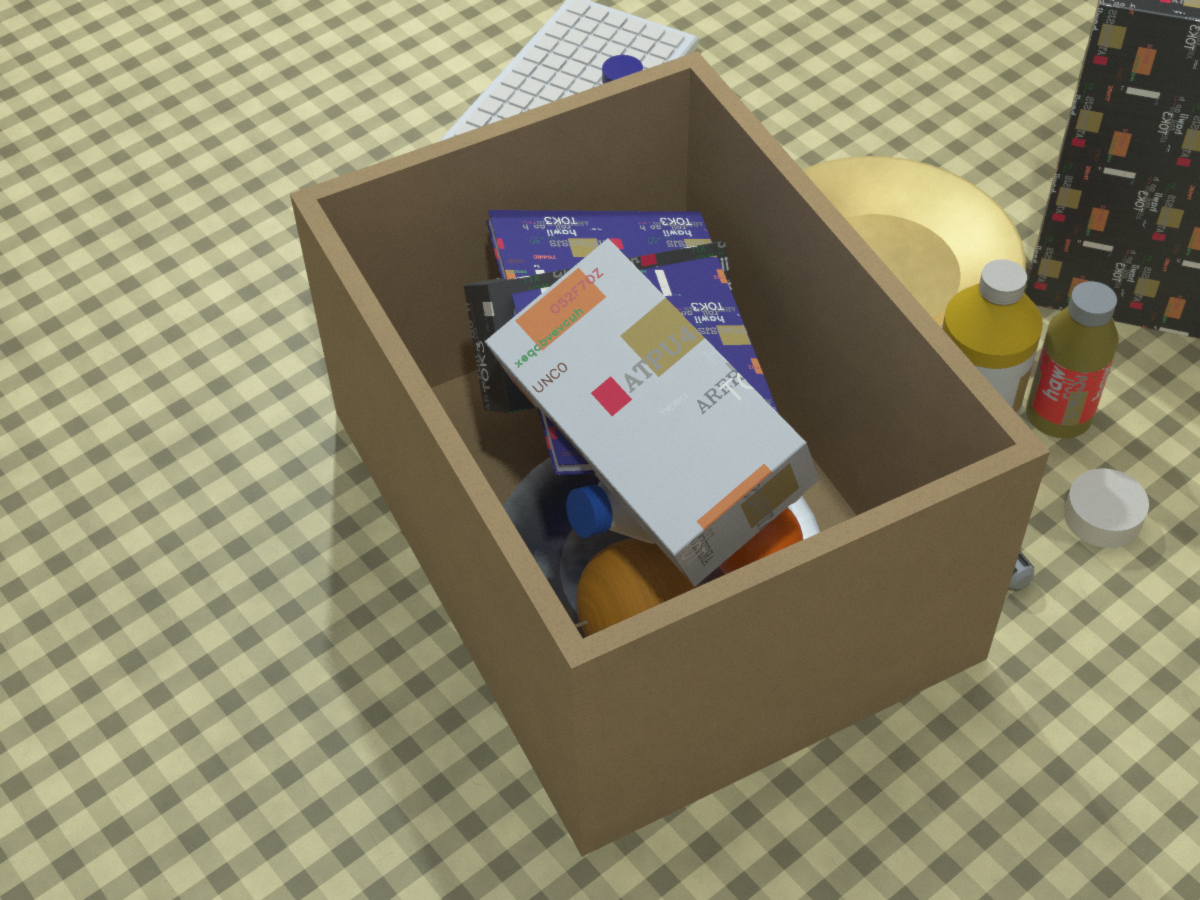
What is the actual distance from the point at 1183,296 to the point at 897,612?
0.42m

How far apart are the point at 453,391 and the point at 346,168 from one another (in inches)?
10.63

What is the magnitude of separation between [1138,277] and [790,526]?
36.4cm

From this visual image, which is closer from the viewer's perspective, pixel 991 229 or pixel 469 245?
pixel 469 245

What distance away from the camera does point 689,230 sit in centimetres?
117.3

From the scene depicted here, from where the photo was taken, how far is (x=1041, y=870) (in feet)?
3.41

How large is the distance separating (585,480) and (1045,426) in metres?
0.34

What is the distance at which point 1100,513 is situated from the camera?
1.18 m

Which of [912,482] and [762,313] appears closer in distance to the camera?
[912,482]

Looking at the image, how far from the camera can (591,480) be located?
1.21 m

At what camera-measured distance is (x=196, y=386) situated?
129.3 cm

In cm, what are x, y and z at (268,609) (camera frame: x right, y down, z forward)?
(-22.5, 10.8, 116.7)

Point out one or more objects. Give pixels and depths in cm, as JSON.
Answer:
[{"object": "box", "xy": [655, 411], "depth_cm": 98.1}]

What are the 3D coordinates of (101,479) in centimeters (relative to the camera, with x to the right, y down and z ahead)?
(-35.9, 2.1, 123.9)

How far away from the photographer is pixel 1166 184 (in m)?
1.21

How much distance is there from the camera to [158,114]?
1487mm

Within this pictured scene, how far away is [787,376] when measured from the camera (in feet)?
4.01

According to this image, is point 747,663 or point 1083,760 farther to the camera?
point 1083,760
